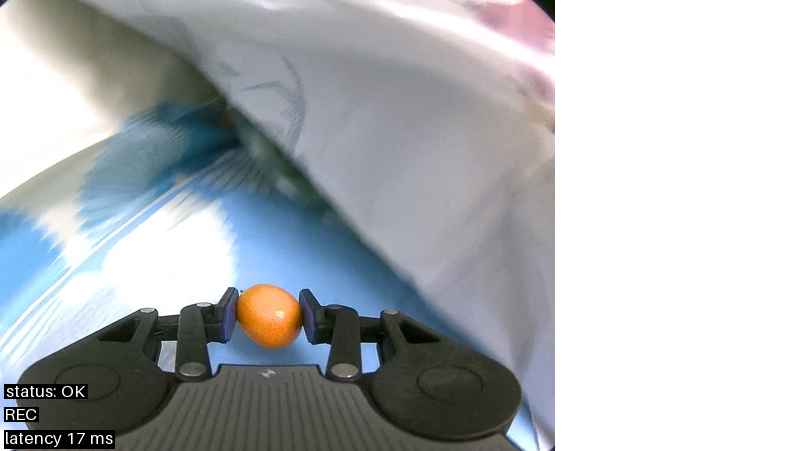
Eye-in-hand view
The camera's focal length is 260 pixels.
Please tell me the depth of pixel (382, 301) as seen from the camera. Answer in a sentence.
Pixel (382, 301) has a depth from the camera of 137 mm.
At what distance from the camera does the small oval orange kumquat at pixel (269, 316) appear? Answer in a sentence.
Measured from the camera, the small oval orange kumquat at pixel (269, 316) is 110 mm away.
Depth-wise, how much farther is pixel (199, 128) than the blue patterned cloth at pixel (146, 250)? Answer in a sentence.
The extra depth of pixel (199, 128) over the blue patterned cloth at pixel (146, 250) is 83 mm.
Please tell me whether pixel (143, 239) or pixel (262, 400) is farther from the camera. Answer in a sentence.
Given pixel (143, 239) and pixel (262, 400), the farther one from the lens is pixel (143, 239).
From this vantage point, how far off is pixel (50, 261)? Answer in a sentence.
Pixel (50, 261) is at a depth of 139 mm.
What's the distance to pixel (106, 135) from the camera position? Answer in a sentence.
The z-distance from the camera to pixel (106, 135) is 166 mm.
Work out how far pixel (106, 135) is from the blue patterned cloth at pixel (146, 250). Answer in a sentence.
Between pixel (106, 135) and the blue patterned cloth at pixel (146, 250), the distance is 104 mm.
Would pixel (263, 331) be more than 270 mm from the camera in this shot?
no
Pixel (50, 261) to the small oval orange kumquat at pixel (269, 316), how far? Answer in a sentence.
The vector from pixel (50, 261) to the small oval orange kumquat at pixel (269, 316) has a length of 166 mm.
